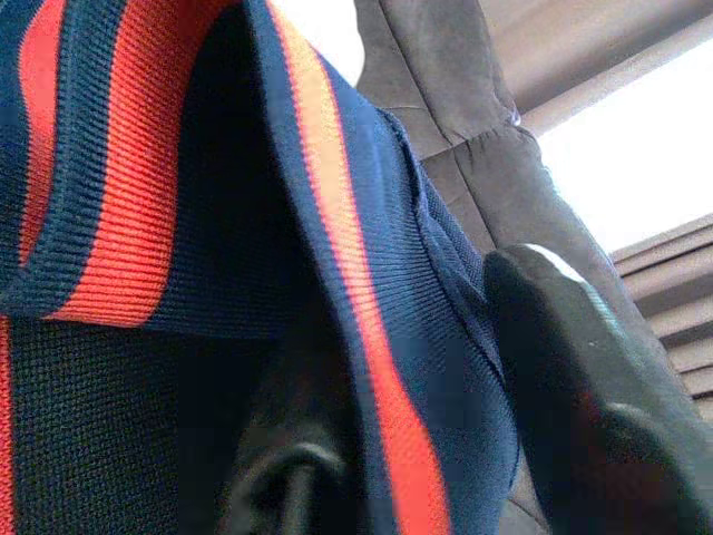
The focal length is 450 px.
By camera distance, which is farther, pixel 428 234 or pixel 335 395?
pixel 428 234

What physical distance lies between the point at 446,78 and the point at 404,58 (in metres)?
0.09

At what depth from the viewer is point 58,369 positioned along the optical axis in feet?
0.22

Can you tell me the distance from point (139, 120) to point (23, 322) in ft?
0.11

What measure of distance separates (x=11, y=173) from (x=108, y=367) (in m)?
0.03

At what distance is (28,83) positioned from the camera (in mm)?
60

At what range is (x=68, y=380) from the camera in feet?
0.22

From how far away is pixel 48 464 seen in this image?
0.07m

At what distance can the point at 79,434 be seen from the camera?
0.07 metres

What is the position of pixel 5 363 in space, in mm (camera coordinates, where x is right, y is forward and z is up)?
(-50, 64, -15)

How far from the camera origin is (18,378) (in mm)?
65

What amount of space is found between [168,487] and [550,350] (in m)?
0.07

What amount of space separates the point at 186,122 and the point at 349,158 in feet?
0.08

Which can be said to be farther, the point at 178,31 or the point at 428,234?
the point at 428,234

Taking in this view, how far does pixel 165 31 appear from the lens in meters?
0.06

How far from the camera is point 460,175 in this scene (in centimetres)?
90.2

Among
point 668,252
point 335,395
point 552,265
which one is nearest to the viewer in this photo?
point 335,395

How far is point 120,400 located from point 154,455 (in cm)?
1.1

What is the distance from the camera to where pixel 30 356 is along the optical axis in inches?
2.58

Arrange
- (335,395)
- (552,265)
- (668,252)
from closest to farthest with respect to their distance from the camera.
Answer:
(335,395)
(552,265)
(668,252)

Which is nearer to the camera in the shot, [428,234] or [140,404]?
[140,404]

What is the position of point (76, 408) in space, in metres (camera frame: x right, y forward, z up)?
(-0.043, 0.069, -0.023)

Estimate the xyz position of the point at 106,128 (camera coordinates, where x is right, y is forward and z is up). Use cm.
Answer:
(-3.3, 5.9, 1.7)
